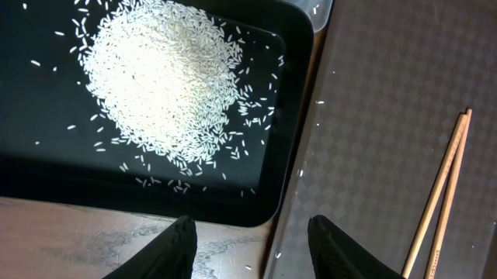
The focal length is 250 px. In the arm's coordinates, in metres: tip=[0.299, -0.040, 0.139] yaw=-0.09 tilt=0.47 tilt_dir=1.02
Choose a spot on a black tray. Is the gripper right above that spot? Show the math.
Black tray: at (56, 171)
Where the gripper would land: (214, 169)
Offset right in the image ≈ -0.135 m
Offset up in the image ≈ 0.001 m
Image right, in the arm's axes = (cos(yaw), sin(yaw)) = (cos(-0.09), sin(-0.09)) = (0.996, -0.090)
Image up, in the arm's axes = (-sin(yaw), cos(yaw)) = (0.090, 0.996)
Move = offset right · image right + offset up · image up = -0.135 · (0.996, -0.090) + 0.001 · (0.090, 0.996) = (-0.134, 0.013) m
New position = tip + move = (0.299, -0.040) + (-0.134, 0.013) = (0.165, -0.027) m
Length of the move = √((-0.134)² + 0.013²) = 0.135 m
Lined up (within 0.02 m)? 0.135 ≥ 0.02, so no
